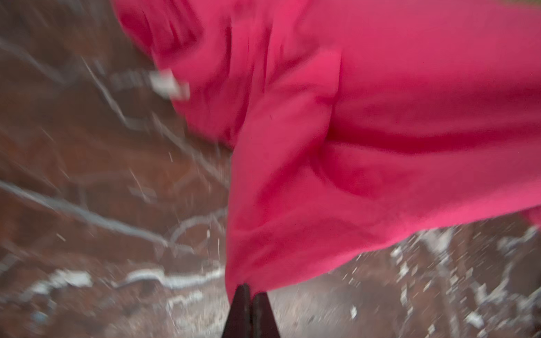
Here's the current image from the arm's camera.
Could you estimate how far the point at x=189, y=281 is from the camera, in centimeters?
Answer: ~23.1 cm
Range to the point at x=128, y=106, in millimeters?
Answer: ~221 mm
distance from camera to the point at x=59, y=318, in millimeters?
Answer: ~194 mm
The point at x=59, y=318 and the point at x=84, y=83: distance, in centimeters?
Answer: ~20.5 cm
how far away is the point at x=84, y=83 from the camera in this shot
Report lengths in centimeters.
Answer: ~21.0 cm
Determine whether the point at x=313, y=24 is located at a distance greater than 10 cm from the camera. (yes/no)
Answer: Yes
